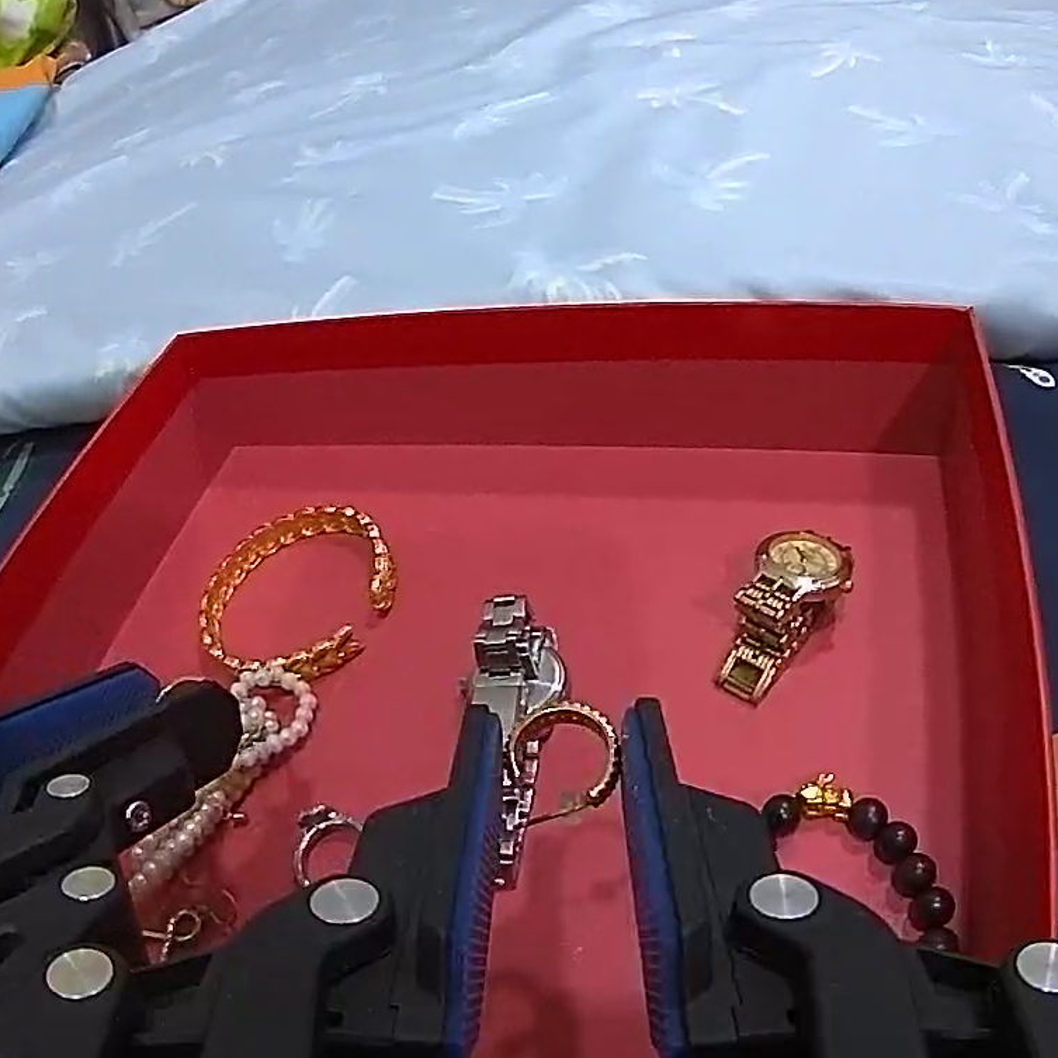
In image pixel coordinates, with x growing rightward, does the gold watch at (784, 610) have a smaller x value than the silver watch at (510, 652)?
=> No
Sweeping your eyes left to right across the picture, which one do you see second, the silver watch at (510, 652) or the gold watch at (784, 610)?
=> The gold watch
